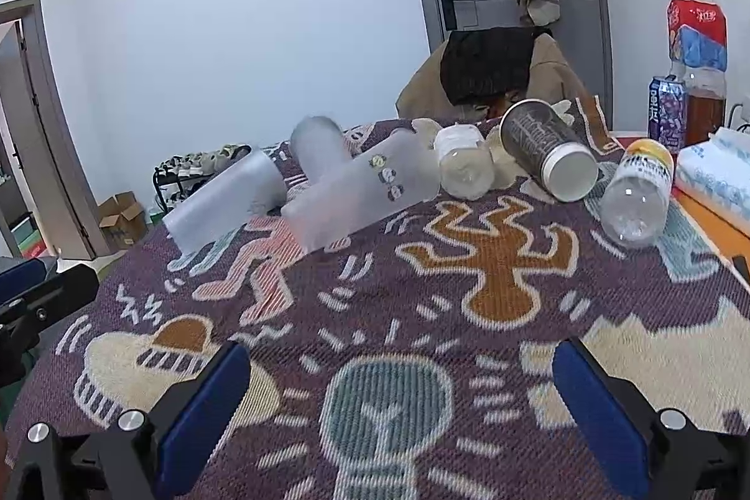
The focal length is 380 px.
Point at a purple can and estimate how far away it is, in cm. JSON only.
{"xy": [666, 95], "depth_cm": 42.0}
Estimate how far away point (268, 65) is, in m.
1.751
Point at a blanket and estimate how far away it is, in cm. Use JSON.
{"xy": [400, 457], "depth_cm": 18.1}
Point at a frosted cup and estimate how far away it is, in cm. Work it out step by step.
Position in the image: (397, 173)
Endpoints: (294, 235), (434, 153)
Size in pixels = √((434 − 294)² + (235 − 153)²) = 162 px
Actual size ≈ 16.2 cm
Depth = focal length × actual size ÷ size in pixels = 380 × 16.2 ÷ 162 = 38.0 cm
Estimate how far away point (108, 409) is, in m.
0.217
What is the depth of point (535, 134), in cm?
39.8
